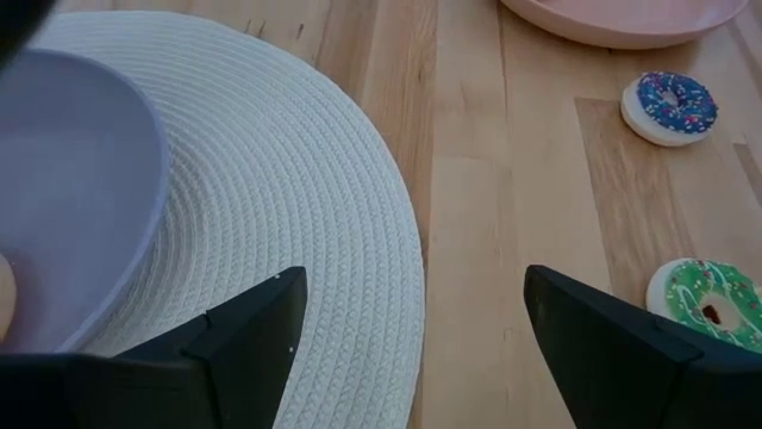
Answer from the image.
How far ahead of the fingertips is the lilac plate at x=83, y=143, measured along the gripper's pointing direction? Reply in plain English. About 10.1 centimeters along the axis.
How far ahead of the fingertips is the blue sprinkled donut at x=688, y=117, measured along the gripper's pointing direction? Reply in plain English. About 11.9 centimeters along the axis.
How far ahead of the fingertips is the small donut at x=668, y=103, measured along the gripper's pointing direction? Reply in plain English. About 12.8 centimeters along the axis.
For the hand to aim right at the small donut at x=668, y=103, up or down according to its camera? Reply in plain English. Up from the camera's view.
What's the image-vertical offset of the blue sprinkled donut at x=688, y=117 from the gripper's line in the wrist camera? Reply in plain English. Target offset 3.6 centimeters up.
Is the lilac plate positioned to the left or right of the gripper in this frame? Reply in plain English. Confirmed: left.
